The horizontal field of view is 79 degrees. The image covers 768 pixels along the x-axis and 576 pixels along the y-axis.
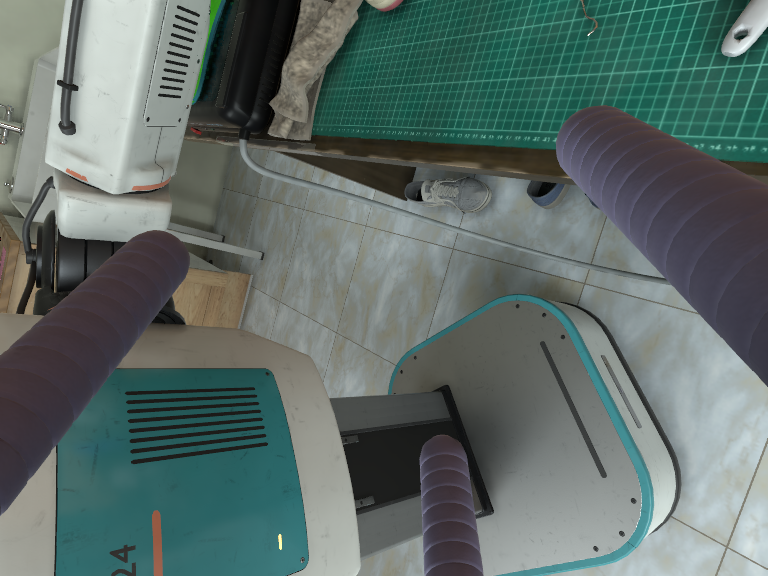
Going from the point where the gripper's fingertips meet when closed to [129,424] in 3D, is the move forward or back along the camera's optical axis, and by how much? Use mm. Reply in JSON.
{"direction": "forward", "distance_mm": 224}

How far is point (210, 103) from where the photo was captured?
746mm

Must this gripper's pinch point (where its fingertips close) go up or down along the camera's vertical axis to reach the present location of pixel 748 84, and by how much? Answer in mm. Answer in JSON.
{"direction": "up", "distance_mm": 142}

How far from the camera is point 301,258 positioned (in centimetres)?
189.8

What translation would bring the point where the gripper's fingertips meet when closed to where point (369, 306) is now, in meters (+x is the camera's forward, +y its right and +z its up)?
(1.448, -0.052, -0.061)

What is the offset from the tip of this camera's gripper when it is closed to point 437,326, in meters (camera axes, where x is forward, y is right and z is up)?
(1.237, 0.156, -0.112)

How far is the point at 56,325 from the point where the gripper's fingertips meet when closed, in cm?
8.4

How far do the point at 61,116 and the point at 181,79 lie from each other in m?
0.101

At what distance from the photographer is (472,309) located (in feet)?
4.269

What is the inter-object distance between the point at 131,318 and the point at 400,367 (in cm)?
103.7

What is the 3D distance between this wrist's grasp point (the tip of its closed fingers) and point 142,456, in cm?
31.5

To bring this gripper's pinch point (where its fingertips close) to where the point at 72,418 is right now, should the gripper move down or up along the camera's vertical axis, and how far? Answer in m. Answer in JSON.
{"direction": "down", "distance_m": 0.021}

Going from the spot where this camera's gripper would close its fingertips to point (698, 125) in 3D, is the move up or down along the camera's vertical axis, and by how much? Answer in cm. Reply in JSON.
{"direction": "up", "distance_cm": 12.0}

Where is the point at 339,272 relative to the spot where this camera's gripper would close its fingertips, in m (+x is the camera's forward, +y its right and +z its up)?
(1.579, -0.167, 0.060)

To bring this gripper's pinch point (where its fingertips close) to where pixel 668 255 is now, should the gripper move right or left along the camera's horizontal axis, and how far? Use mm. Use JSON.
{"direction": "right", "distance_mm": 35}

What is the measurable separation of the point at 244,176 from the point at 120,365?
2076 mm

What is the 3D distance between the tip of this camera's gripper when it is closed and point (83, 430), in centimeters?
31.7

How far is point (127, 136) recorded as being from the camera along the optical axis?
0.384 metres

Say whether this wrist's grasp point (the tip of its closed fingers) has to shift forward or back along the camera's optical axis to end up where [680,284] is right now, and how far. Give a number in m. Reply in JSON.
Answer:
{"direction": "back", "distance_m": 0.080}

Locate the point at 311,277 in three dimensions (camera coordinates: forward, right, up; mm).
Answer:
(1835, -286, 41)
